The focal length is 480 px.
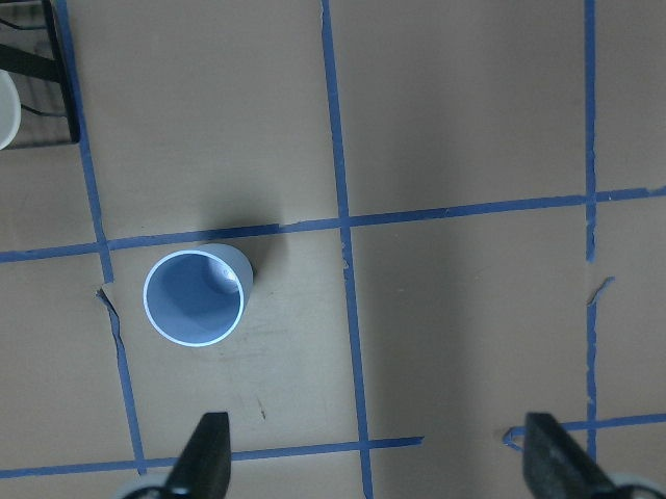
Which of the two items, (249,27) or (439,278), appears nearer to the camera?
(249,27)

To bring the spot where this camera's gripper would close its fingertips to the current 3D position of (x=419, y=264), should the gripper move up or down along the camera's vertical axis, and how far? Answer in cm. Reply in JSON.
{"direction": "up", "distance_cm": 4.3}

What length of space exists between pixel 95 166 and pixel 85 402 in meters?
0.247

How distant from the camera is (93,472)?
0.520m

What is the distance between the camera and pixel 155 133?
45.8cm

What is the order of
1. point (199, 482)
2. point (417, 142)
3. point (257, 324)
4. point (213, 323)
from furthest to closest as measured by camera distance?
1. point (257, 324)
2. point (417, 142)
3. point (213, 323)
4. point (199, 482)

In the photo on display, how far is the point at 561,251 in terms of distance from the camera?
1.563 ft

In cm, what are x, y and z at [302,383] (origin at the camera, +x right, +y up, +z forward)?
(-3.7, -14.0, 50.2)

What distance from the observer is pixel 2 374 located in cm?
50.0

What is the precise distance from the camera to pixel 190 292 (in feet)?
1.493

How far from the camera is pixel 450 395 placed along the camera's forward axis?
0.504 metres

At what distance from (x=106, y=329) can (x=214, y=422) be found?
1.344 ft

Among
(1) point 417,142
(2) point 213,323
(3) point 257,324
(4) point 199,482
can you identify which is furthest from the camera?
(3) point 257,324

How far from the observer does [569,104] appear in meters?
0.453

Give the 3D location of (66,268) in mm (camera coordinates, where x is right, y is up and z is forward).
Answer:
(-271, -20, 481)

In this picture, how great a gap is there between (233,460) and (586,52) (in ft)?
1.766

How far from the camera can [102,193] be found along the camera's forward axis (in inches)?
18.42

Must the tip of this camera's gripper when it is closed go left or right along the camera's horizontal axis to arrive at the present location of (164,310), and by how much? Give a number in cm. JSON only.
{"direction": "left", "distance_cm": 15.8}

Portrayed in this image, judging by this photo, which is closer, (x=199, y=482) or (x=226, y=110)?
(x=199, y=482)

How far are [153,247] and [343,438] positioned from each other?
0.280 meters

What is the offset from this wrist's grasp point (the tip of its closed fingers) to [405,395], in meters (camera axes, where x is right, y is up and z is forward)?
(0.059, -0.095, 0.343)

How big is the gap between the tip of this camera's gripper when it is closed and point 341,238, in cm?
32.2

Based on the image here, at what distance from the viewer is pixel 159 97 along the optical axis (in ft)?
1.483

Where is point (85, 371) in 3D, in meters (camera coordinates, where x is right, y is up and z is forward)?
(-0.262, -0.128, 0.500)

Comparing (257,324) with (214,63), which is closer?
(214,63)

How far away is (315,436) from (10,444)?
1.077ft

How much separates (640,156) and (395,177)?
23.5cm
